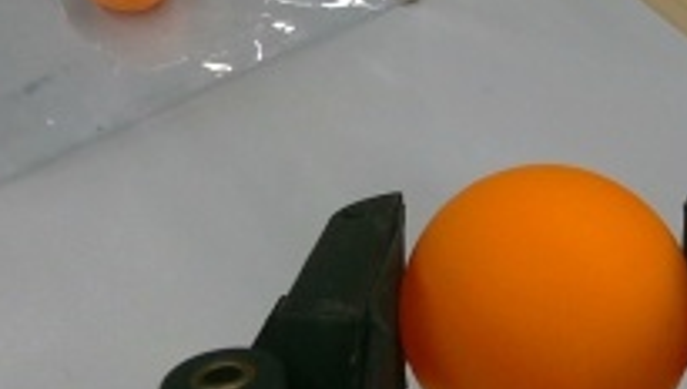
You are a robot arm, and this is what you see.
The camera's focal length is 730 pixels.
How far does the surface at (192, 5) lie from the point of view of this shot?
about 336 mm
Can you tell how far the surface at (557, 18) is from the camera?
about 340 mm
Point to an orange ball.
(547, 310)
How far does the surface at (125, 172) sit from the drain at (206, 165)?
not in this picture
